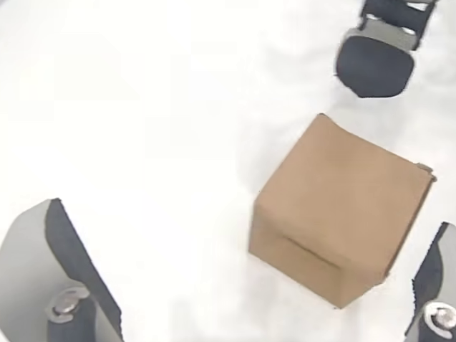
1. Let's figure out how wide the carton is. In inches, please. Roughly is fine. Write numbers in words.
Three inches
2. Report the depth value at the carton. In inches, please. Roughly is fine. Write numbers in words.
Eight inches
